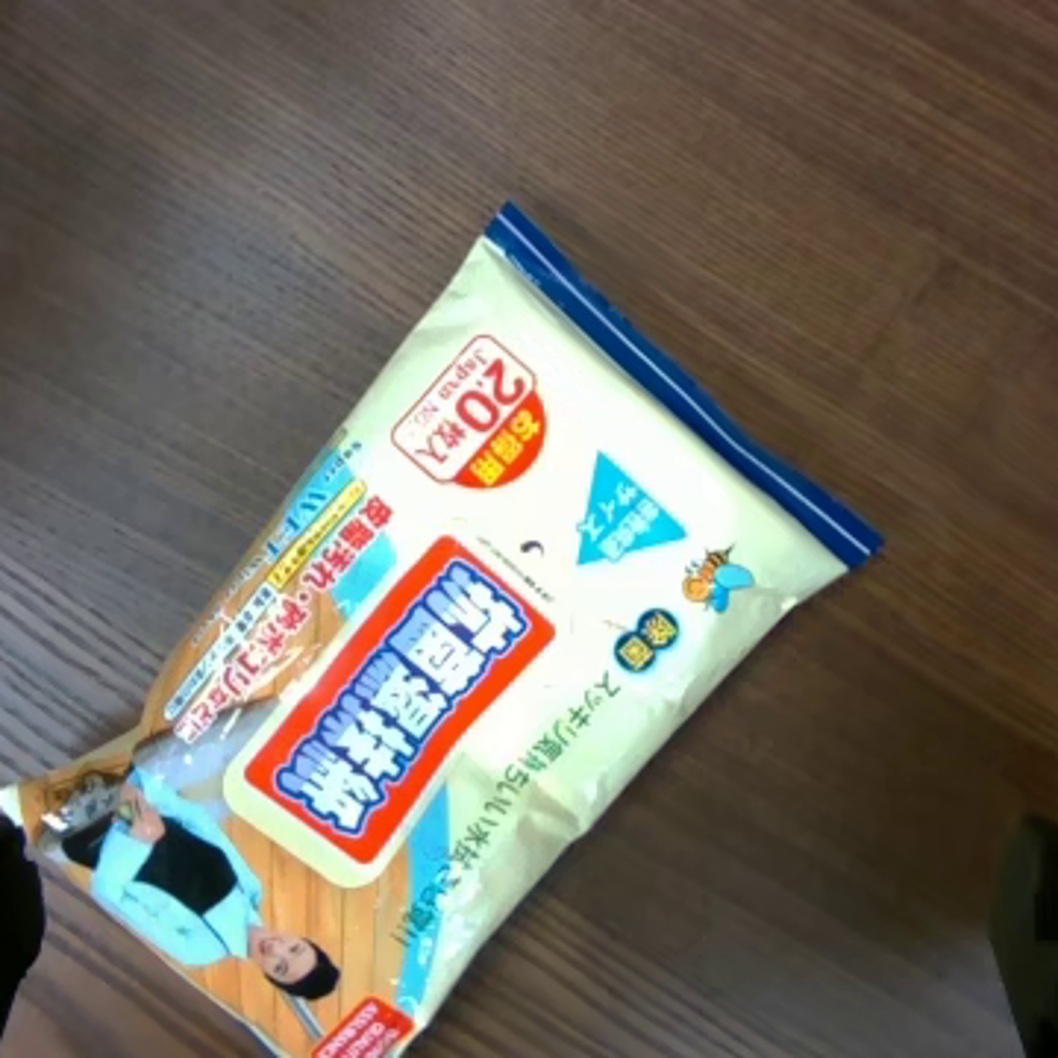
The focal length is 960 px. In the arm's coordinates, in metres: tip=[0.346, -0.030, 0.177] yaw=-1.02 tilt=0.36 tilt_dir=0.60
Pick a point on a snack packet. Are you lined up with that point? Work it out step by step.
Snack packet: at (536, 548)
Where the gripper would land: (525, 600)
Error right in the image ≈ 0.003 m
Error up in the image ≈ 0.013 m
Image right, in the arm's axes = (cos(yaw), sin(yaw)) = (cos(-1.02), sin(-1.02)) = (0.523, -0.852)
Image up, in the arm's axes = (-sin(yaw), cos(yaw)) = (0.852, 0.523)
Move = error right × image right + error up × image up = 0.003 × (0.523, -0.852) + 0.013 × (0.852, 0.523) = (0.013, 0.004) m
Target = tip + move = (0.346, -0.030) + (0.013, 0.004) = (0.359, -0.026) m
Distance to move = √(0.013² + 0.004²) = 0.014 m
Lined up (within 0.02 m)? 0.014 < 0.02, so yes
